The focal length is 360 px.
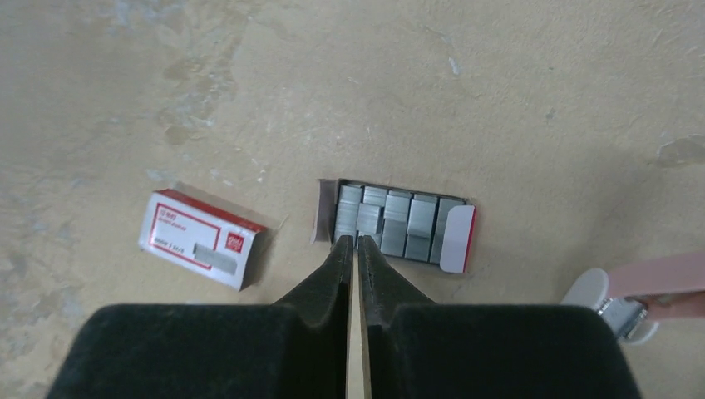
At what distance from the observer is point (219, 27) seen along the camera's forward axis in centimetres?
20.4

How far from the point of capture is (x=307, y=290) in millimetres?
88

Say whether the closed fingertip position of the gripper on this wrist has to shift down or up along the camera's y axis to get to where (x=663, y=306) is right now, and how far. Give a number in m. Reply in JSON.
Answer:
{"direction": "down", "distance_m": 0.026}

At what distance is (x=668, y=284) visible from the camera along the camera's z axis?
129mm

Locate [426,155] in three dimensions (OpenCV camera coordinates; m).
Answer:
(0.036, -0.026, 0.190)

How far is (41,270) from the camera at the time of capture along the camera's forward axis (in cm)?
25.1

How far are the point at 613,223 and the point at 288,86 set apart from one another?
0.18 m

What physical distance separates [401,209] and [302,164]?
0.206ft

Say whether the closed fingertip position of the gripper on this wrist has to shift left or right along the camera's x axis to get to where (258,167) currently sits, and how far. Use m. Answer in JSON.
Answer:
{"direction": "left", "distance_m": 0.057}

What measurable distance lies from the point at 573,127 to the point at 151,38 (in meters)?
0.24

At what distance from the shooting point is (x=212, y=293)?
226 mm

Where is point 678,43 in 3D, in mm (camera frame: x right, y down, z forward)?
(145, -74, 163)

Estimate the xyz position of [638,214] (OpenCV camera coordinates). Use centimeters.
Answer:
(13.6, 0.4, 17.4)

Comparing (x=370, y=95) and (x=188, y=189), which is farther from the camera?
(x=188, y=189)

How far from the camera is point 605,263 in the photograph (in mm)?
180

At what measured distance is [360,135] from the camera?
196mm

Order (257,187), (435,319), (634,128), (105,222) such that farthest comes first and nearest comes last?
(105,222) > (257,187) > (634,128) > (435,319)

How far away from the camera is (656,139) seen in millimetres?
169

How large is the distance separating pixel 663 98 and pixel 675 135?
0.73 inches

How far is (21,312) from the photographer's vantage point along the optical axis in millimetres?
259

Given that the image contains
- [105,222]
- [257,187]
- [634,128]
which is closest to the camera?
[634,128]

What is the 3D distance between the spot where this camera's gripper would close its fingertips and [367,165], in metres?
0.06

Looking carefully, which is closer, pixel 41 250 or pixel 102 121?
pixel 102 121

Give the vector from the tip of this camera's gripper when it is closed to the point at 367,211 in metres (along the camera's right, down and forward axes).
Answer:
(0.006, -0.012, 0.039)

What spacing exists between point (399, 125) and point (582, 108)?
0.292 feet

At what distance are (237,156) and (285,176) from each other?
0.03 meters

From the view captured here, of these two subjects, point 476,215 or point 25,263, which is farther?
point 25,263
